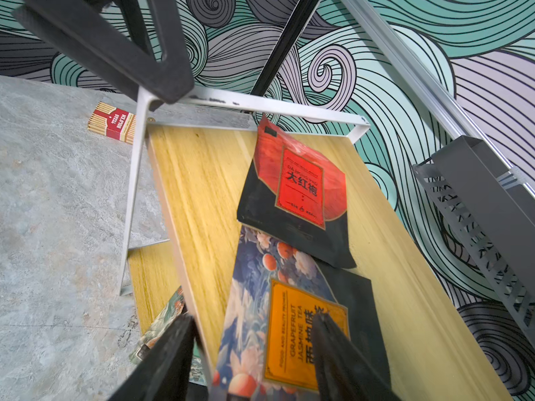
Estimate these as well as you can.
The answer for where the orange-labelled tea bag at pixel (300, 333) is vertically in the image relative to the red tea bag at pixel (300, 187) is down.
The correct sideways move for the gripper to avoid the red tea bag at pixel (300, 187) is to the left.
The gripper backs away from the orange-labelled tea bag at pixel (300, 333) by moving to the left.
